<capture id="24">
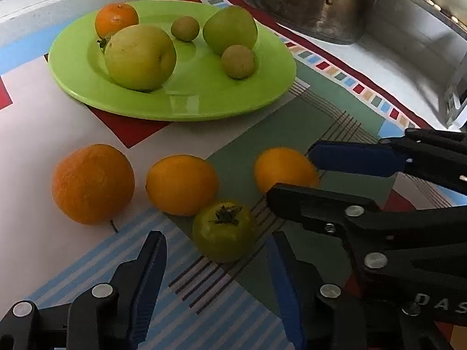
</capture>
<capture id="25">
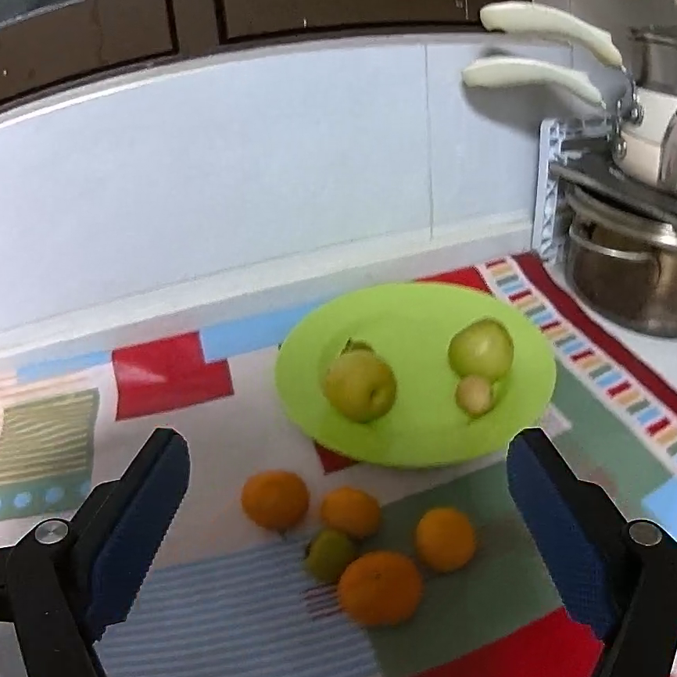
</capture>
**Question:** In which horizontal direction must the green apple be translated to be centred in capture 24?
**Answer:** right

